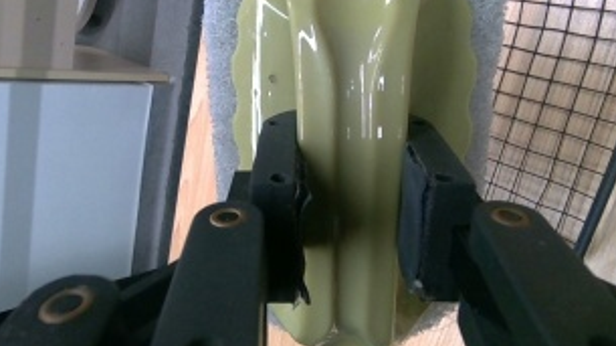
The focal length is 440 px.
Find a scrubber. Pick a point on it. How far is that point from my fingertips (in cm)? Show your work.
Where the fingertips would meet: pixel (336, 152), depth ≈ 11.4 cm
Scrubber: pixel (354, 9), depth ≈ 8.5 cm
Ahead = object depth - fingertip depth = 8.5 - 11.4 = -2.9 cm
Right of the fingertips ≈ 0.1 cm
Down from the fingertips ≈ -3.0 cm
Straight-line distance = √(ahead² + right² + down²) = √((-2.9)² + 0.1² + (-3.0)²) = 4.2 cm
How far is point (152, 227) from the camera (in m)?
1.55
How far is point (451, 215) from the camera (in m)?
0.08
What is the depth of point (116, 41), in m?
1.76
